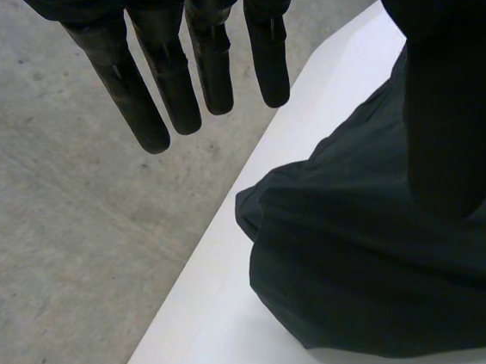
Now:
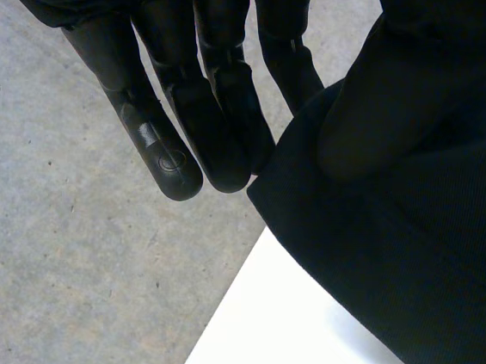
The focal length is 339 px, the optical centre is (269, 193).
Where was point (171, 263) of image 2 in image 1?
[64, 334]
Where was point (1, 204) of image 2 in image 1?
out of view
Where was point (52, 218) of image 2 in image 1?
out of view
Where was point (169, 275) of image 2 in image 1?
[60, 349]
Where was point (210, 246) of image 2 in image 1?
[111, 312]
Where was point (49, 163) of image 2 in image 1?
out of view
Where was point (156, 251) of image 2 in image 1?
[46, 322]
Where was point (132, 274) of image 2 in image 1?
[11, 352]
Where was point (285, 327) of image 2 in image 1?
out of view
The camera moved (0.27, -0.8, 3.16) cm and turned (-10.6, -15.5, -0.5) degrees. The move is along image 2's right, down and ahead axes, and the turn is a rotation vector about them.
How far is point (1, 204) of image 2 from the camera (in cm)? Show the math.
In image 1: out of view, so can't triangulate
Depth by eye ≈ 44.0 cm
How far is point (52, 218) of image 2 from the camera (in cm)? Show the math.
In image 1: out of view, so can't triangulate
Depth by eye ≈ 46.0 cm
